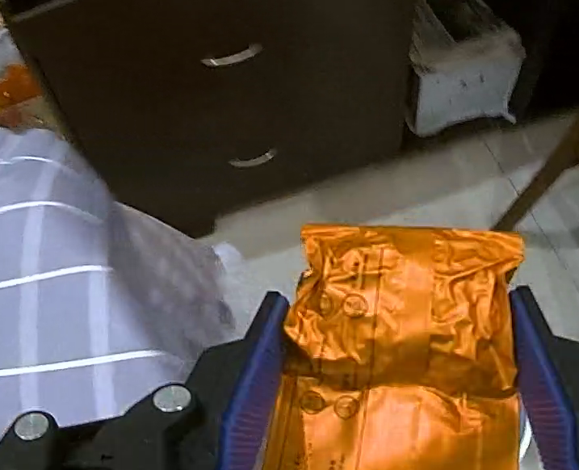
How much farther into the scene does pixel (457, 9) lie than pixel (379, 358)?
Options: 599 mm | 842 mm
842 mm
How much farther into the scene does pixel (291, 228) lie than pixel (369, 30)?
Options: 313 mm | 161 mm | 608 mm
313 mm
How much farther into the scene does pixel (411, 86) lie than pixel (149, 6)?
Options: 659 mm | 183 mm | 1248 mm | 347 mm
347 mm
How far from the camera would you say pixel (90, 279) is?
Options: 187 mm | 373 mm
187 mm
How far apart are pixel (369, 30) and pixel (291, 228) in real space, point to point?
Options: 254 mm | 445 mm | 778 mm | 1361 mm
445 mm
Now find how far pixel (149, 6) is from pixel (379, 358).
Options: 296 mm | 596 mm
596 mm
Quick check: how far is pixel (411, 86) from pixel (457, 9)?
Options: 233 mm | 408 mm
233 mm
